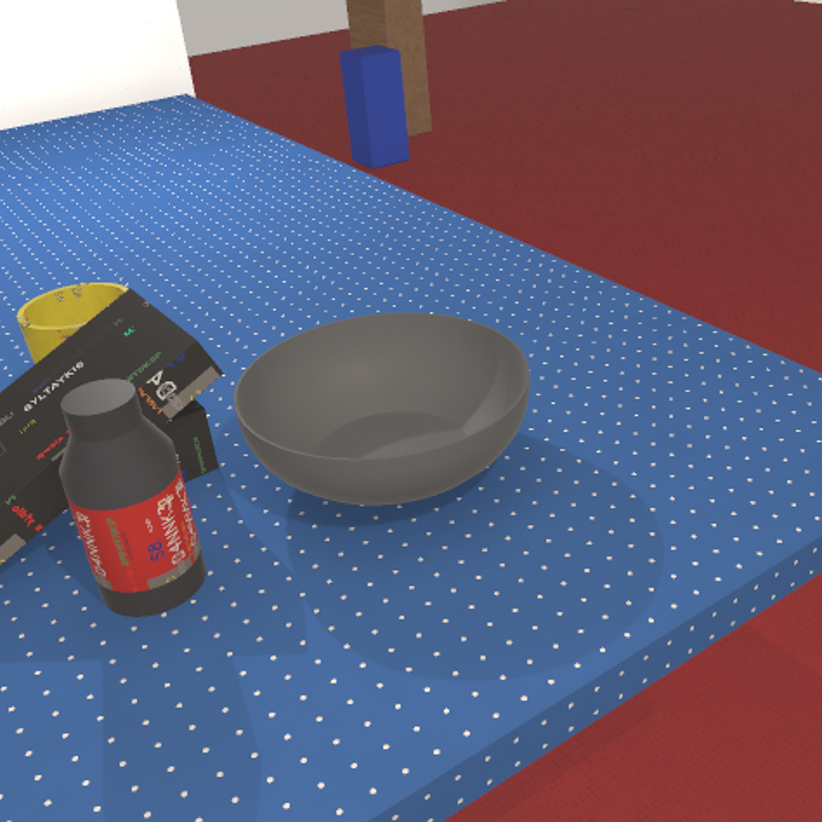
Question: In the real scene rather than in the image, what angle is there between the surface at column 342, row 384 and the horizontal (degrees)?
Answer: 45

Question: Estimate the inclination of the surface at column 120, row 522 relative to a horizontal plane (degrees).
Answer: 90

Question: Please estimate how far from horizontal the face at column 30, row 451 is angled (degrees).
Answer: 23

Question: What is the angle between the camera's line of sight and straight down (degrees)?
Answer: 59

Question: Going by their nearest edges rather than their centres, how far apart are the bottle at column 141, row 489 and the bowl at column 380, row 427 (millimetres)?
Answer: 39

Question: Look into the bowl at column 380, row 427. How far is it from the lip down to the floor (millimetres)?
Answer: 48

